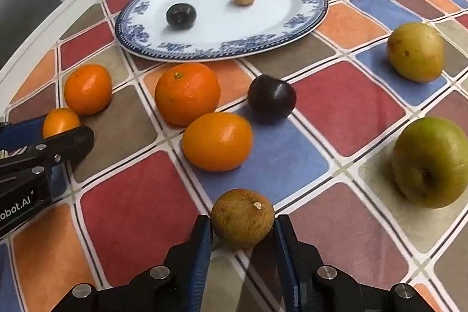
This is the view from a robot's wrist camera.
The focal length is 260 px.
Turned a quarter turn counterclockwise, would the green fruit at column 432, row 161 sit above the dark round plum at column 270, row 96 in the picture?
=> yes
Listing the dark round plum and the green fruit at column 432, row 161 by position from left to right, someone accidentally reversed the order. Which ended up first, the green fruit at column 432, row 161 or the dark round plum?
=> the green fruit
